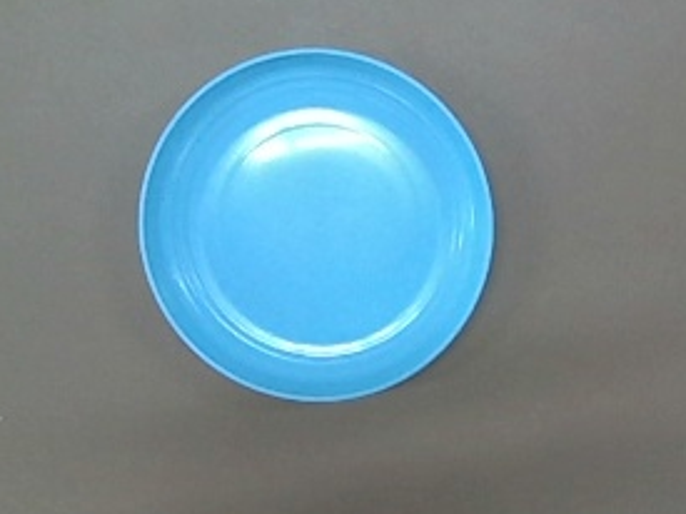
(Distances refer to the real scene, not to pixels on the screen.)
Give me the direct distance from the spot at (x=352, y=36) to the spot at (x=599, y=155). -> Roughly 15.8 cm
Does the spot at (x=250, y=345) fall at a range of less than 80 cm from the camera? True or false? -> True
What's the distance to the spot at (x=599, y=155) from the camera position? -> Roughly 55.9 cm
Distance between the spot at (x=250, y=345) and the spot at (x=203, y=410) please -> Roughly 5.3 cm
